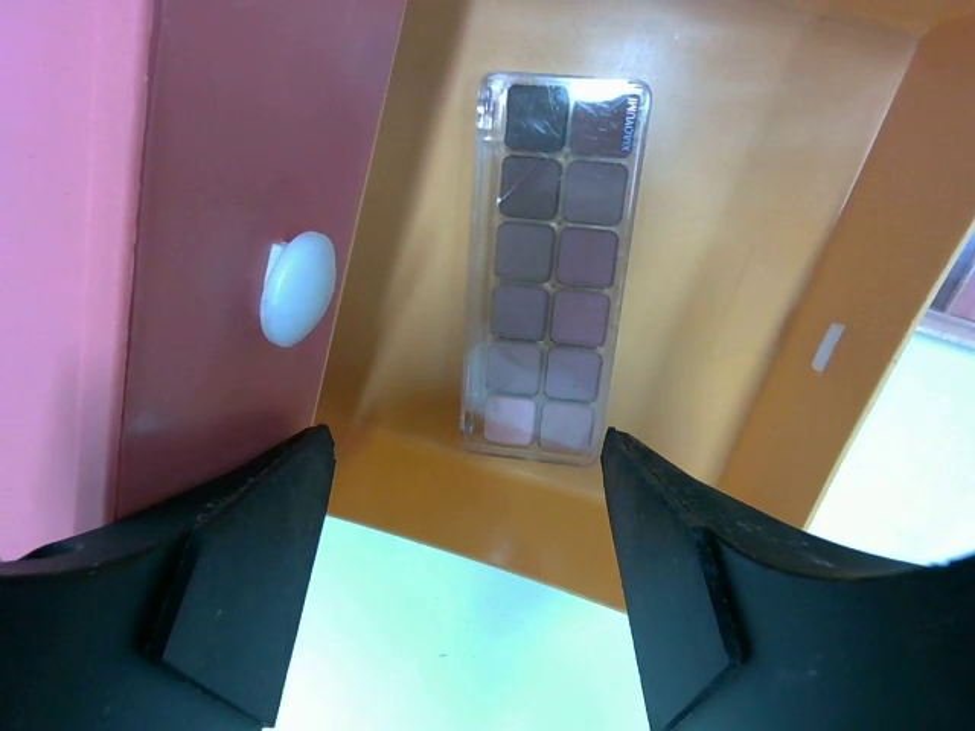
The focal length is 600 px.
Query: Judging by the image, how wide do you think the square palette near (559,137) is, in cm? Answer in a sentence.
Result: The breadth of the square palette near (559,137) is about 5.3 cm.
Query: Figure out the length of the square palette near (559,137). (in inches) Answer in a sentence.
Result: The estimated length of the square palette near (559,137) is 5.4 in.
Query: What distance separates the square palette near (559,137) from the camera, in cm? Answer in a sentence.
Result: Looking through the camera, the square palette near (559,137) is about 19.4 cm away.
